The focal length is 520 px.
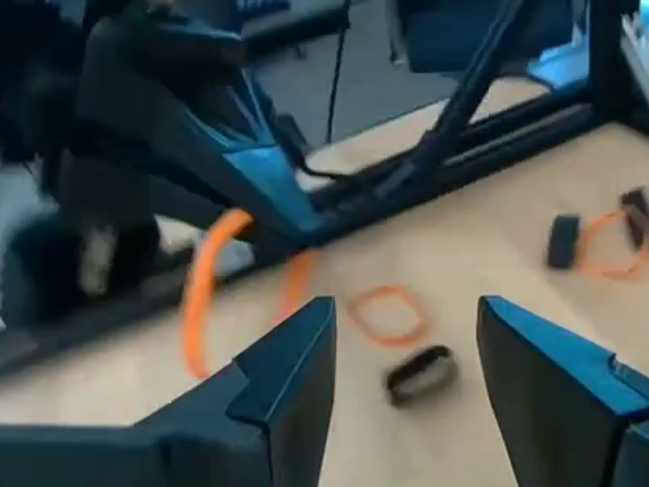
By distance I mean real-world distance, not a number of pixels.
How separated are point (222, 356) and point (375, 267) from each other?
0.494 ft

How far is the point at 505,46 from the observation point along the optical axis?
17.29 inches

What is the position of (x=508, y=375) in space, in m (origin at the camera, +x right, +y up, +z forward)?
(0.034, -0.024, 0.091)

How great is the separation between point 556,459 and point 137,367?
0.435m

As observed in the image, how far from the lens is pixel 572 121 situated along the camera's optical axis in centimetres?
51.2

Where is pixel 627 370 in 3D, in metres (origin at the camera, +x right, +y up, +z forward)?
(0.043, -0.018, 0.069)

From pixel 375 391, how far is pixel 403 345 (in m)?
0.043

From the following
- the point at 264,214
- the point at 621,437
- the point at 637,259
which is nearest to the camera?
the point at 621,437

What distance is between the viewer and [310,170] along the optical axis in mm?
591

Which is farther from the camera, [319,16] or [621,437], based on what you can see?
[319,16]

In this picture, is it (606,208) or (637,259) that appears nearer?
(637,259)

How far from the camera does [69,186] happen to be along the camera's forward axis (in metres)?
0.169

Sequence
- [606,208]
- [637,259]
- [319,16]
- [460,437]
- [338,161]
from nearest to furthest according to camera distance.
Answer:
[460,437]
[637,259]
[606,208]
[338,161]
[319,16]

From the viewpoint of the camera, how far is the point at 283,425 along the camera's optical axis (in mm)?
63

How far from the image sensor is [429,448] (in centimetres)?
31.9

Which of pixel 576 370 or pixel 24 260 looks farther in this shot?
pixel 24 260

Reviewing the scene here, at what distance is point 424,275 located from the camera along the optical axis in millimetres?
435

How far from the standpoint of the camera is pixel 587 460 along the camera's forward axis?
0.214 ft

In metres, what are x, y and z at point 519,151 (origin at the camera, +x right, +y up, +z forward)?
(0.199, 0.094, 0.507)

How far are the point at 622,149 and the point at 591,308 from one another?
0.208 metres

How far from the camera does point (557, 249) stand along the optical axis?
0.394 metres

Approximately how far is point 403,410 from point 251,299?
190 millimetres

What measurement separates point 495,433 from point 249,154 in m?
0.246
